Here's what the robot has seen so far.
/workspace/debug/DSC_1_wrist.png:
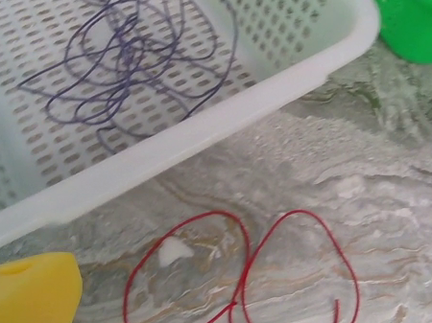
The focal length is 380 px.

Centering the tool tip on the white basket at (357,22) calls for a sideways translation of 52 mm to the right.
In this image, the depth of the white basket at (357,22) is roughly 215 mm.
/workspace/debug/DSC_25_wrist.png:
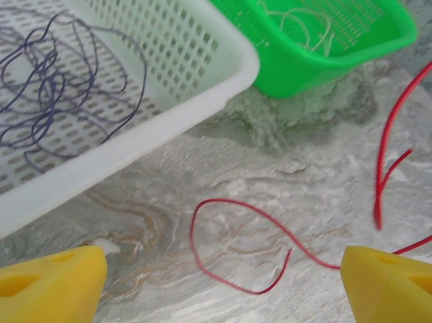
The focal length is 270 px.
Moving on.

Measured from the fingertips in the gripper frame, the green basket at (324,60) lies 96 mm to the right, 51 mm up and 198 mm forward.
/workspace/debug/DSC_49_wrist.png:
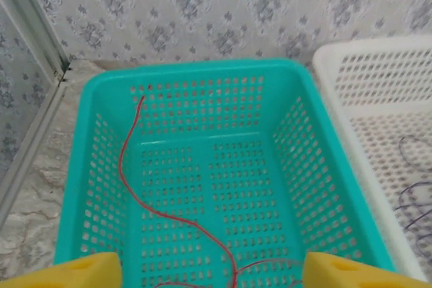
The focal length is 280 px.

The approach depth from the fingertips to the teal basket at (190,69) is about 277 mm.
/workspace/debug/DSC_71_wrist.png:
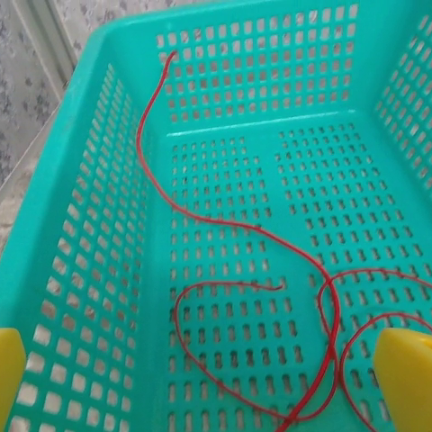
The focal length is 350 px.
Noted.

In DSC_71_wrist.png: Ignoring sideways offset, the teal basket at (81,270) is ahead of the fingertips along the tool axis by 73 mm.
